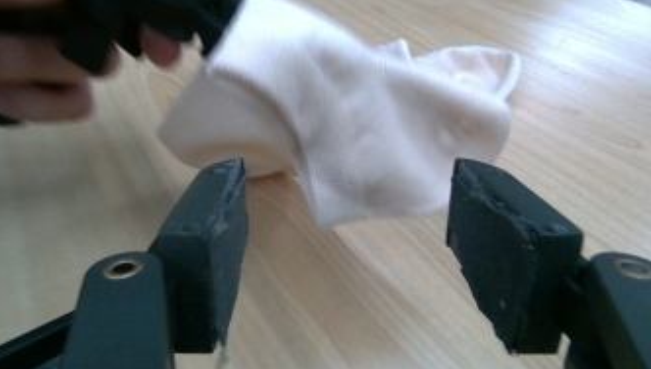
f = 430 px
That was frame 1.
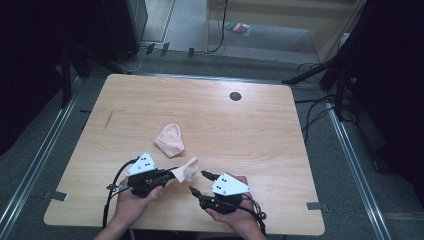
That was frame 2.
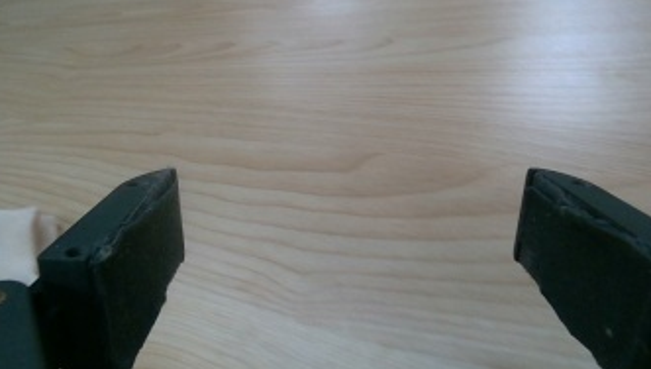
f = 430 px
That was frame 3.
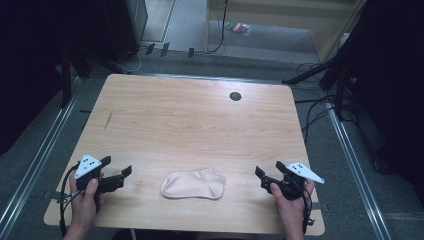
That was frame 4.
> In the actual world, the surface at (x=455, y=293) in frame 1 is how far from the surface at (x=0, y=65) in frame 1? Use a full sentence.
The straight-line distance between the surface at (x=455, y=293) in frame 1 and the surface at (x=0, y=65) in frame 1 is 20.0 cm.
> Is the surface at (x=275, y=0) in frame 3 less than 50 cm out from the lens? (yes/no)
yes
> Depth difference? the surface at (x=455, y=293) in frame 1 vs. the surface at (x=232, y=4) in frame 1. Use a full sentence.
Taking the surface at (x=232, y=4) in frame 1 as the reference, the surface at (x=455, y=293) in frame 1 is farther away by 4.8 cm.
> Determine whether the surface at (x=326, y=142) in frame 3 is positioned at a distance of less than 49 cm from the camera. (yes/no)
yes
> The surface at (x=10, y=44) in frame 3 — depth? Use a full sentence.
The distance between the camera and the surface at (x=10, y=44) in frame 3 comes out to 42.1 cm.
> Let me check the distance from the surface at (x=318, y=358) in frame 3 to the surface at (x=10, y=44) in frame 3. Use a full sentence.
The surface at (x=10, y=44) in frame 3 lies at a distance from the surface at (x=318, y=358) in frame 3 of about 46.9 cm.
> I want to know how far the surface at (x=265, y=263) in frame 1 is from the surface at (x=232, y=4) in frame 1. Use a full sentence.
The Euclidean distance from the surface at (x=265, y=263) in frame 1 to the surface at (x=232, y=4) in frame 1 measures 11.0 cm.
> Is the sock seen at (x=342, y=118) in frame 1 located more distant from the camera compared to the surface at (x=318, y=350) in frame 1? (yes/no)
no
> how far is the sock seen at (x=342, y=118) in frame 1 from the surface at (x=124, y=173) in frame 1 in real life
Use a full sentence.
The Euclidean distance from the surface at (x=124, y=173) in frame 1 to the sock seen at (x=342, y=118) in frame 1 measures 14.8 cm.
